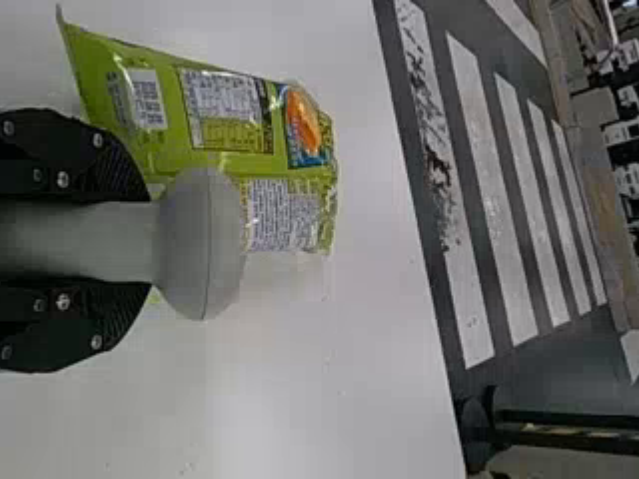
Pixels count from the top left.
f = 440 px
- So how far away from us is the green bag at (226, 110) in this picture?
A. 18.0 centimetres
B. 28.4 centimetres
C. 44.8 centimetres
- B
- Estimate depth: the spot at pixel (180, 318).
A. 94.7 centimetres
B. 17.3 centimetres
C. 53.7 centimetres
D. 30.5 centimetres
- D
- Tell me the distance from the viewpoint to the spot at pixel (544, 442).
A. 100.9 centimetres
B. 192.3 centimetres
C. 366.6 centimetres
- B
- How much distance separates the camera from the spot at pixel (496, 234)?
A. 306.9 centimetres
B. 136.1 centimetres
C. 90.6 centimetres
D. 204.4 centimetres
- A
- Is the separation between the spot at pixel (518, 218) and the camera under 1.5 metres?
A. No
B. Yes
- A
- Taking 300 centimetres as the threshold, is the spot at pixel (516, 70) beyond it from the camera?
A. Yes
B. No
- A
